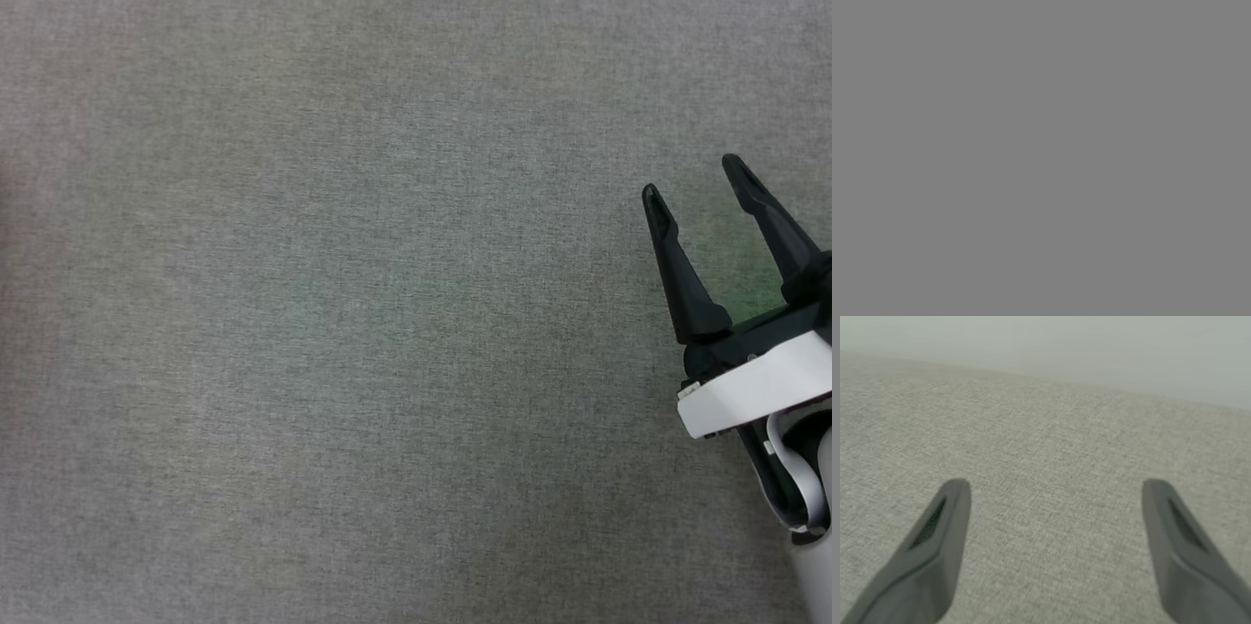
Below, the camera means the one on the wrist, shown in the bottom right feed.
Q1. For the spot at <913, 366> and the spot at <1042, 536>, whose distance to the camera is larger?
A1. The spot at <913, 366>

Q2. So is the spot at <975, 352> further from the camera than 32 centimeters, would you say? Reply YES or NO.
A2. YES

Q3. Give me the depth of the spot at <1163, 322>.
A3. About 41.0 centimeters

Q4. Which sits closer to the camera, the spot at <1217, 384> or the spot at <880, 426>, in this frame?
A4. The spot at <880, 426>

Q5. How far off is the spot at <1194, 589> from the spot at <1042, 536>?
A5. About 10.7 centimeters

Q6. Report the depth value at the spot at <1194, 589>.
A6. About 7.7 centimeters

